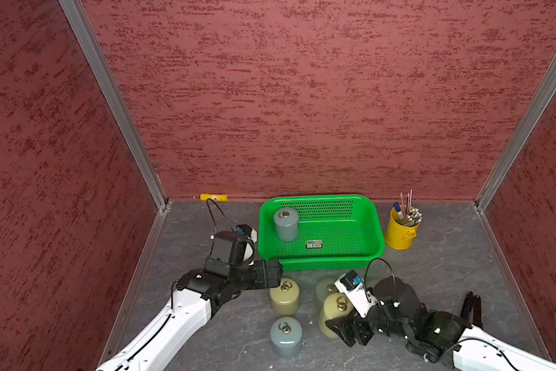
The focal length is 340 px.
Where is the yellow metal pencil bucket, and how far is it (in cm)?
(400, 236), 104.8 cm
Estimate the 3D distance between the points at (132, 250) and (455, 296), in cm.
101.7
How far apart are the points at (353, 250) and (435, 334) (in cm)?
54.3
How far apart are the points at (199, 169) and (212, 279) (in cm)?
68.2
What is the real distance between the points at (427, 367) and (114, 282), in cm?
91.0
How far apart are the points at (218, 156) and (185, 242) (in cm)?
30.7
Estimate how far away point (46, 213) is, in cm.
71.9
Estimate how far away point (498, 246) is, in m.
1.18
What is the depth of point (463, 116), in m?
1.01
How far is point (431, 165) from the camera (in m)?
1.15
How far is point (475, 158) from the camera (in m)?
1.13
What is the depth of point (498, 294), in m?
1.00
